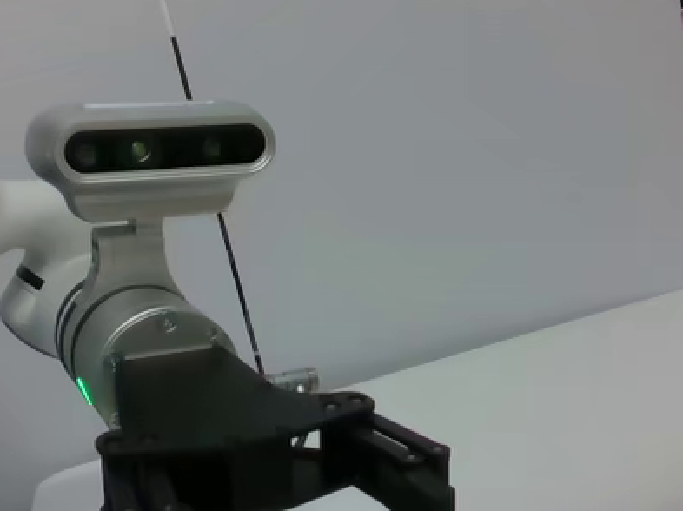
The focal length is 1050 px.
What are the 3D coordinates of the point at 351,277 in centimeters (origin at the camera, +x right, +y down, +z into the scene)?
(0.9, 1.8, 85.9)

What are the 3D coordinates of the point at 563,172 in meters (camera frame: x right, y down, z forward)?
(0.182, -0.067, 0.873)

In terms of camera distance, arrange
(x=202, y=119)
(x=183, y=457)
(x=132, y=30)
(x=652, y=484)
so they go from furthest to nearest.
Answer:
(x=132, y=30)
(x=652, y=484)
(x=202, y=119)
(x=183, y=457)

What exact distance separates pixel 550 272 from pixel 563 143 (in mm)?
106

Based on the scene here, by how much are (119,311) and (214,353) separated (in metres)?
0.045

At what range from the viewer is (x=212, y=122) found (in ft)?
1.357

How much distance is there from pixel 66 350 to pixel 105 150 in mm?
94

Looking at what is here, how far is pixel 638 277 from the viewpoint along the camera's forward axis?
897mm

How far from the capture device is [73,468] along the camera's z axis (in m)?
0.799

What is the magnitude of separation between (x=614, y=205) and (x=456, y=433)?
0.294 meters

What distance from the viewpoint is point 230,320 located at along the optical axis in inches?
33.43

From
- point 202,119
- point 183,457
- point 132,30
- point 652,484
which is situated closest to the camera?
point 183,457

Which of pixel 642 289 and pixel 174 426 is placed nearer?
pixel 174 426

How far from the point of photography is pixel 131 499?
0.333 m

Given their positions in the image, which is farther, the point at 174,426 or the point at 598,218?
the point at 598,218

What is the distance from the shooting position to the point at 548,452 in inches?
24.62

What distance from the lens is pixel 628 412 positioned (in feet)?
2.162

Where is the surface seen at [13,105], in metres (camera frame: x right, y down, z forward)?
(-0.247, -0.113, 0.795)

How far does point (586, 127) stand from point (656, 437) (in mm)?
332

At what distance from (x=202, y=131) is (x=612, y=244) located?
0.554 m

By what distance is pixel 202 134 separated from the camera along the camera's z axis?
0.413m

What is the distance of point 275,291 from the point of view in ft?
2.790

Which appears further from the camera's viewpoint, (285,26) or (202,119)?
(285,26)
